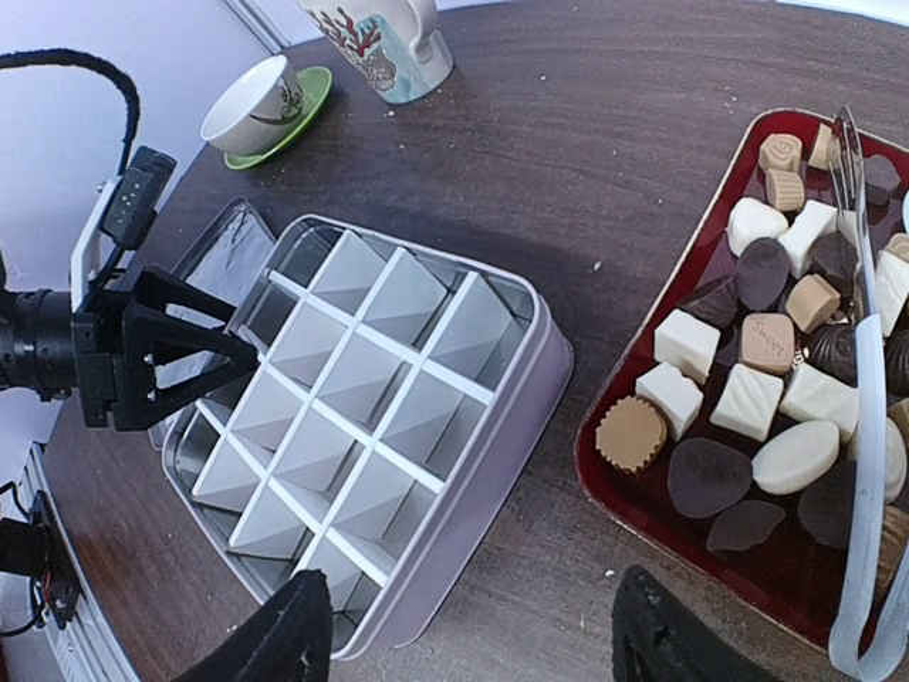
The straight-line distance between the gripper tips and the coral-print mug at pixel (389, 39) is 37.3cm.
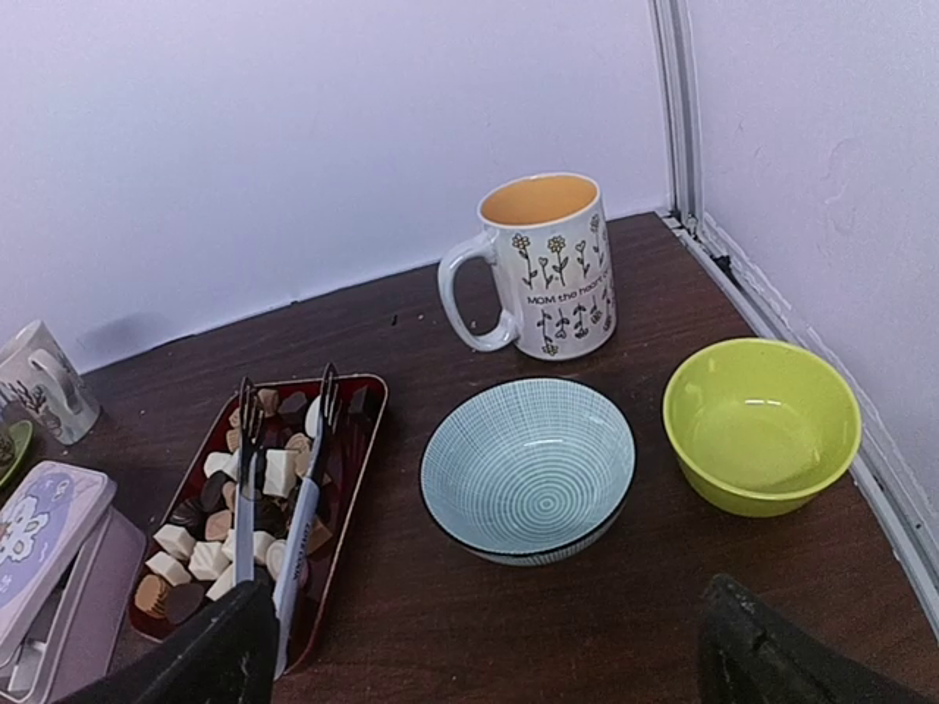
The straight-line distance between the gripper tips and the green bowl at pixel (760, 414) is 25.8cm.
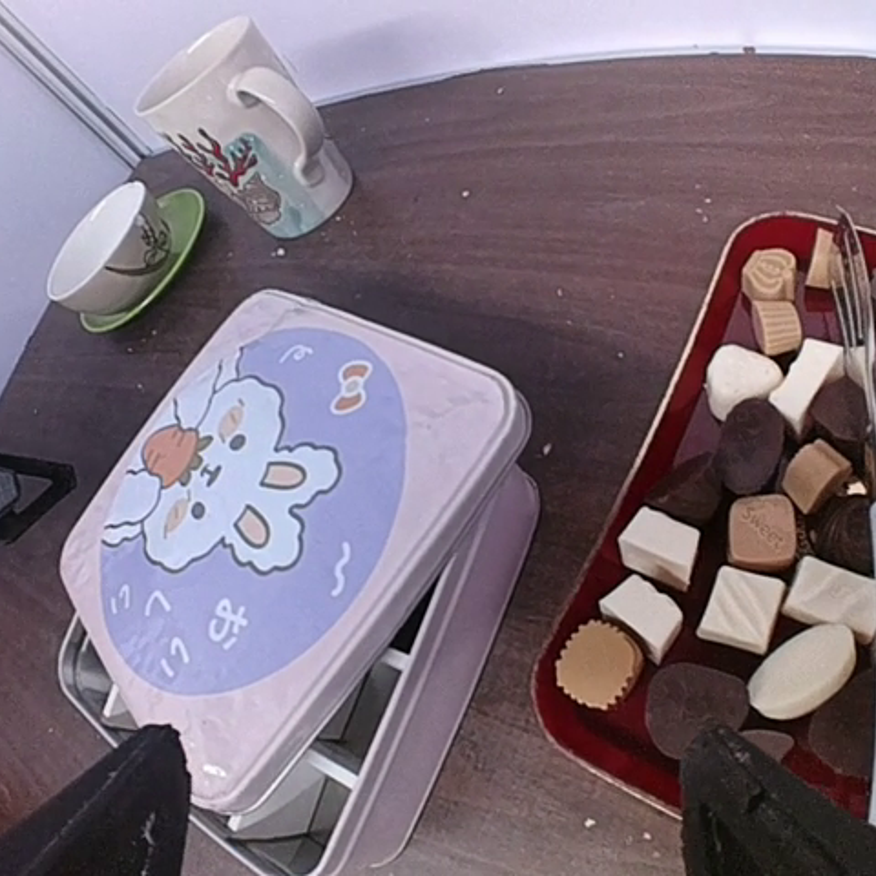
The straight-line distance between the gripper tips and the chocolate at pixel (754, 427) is 17.1cm.
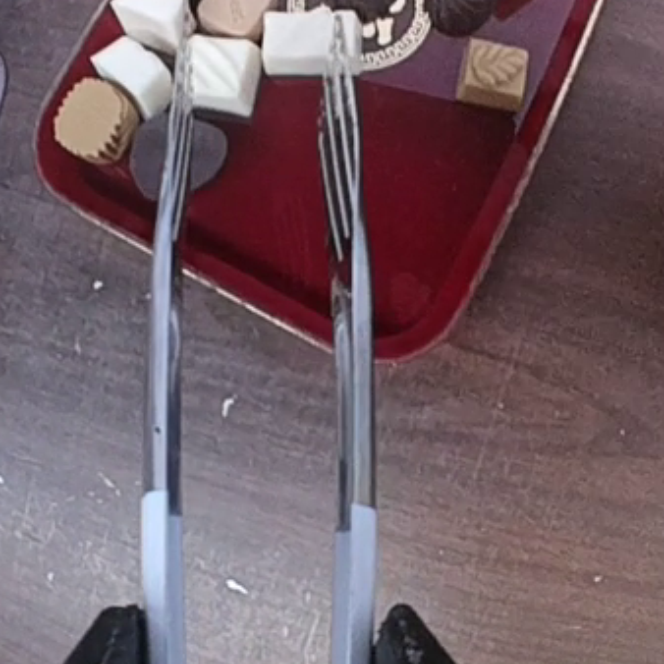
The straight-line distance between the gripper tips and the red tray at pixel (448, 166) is 17.9cm.
